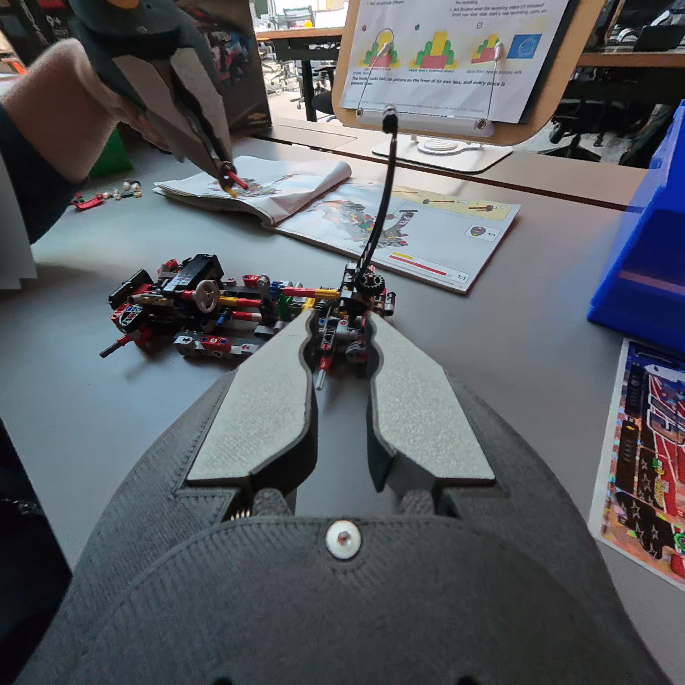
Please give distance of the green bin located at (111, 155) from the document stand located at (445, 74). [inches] 23.2 inches
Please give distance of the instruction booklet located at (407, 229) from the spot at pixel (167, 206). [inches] 14.4 inches
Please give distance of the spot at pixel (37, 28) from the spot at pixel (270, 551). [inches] 37.6 inches
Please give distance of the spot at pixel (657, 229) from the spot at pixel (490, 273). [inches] 8.5 inches
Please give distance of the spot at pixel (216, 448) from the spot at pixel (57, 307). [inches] 13.4 inches
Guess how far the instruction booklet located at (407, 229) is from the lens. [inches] 13.7 inches
